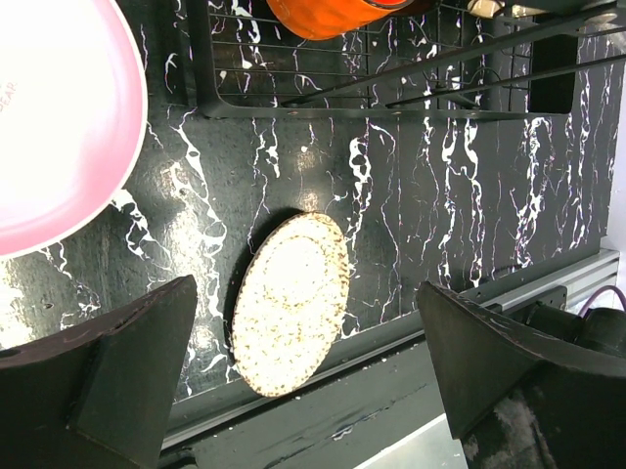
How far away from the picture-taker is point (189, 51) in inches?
10.83

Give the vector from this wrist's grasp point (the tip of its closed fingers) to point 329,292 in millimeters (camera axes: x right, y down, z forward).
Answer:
(16, 33, 220)

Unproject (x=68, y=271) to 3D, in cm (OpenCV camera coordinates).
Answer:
(-16.7, 2.3, 25.8)

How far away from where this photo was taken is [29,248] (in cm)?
22.1

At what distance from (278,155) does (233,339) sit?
160mm

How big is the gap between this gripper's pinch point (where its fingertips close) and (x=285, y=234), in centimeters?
18.3

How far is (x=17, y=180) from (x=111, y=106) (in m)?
0.072

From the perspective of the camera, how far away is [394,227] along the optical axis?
411 mm

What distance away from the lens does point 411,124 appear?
1.311 feet

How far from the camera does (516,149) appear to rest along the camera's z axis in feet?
1.655

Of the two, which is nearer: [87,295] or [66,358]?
[66,358]

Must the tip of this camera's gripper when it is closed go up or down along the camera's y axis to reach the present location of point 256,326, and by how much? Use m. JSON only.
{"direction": "down", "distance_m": 0.059}

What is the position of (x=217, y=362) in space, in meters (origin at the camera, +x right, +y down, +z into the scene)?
(-0.083, 0.108, 0.327)

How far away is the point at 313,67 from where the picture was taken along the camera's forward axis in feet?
1.081

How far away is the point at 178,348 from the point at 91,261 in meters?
0.177

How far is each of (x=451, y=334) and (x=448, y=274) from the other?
1.238 ft

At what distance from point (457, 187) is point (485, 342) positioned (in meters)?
0.391

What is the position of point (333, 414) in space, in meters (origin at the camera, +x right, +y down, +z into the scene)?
(0.020, 0.188, 0.404)

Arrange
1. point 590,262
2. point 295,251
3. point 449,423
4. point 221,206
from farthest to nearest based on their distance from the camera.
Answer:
point 590,262 > point 295,251 > point 221,206 > point 449,423

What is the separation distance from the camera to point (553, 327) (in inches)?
20.77

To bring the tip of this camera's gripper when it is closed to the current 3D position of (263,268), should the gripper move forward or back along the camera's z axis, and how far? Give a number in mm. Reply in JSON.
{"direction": "forward", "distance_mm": 177}

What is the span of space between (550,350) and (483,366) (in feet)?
0.063

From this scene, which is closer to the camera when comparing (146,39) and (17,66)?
(17,66)

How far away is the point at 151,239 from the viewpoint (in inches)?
11.13

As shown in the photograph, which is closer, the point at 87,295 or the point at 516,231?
the point at 87,295

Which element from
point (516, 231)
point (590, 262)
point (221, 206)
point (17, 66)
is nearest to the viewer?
point (17, 66)

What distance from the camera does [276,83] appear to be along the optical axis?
1.030 feet
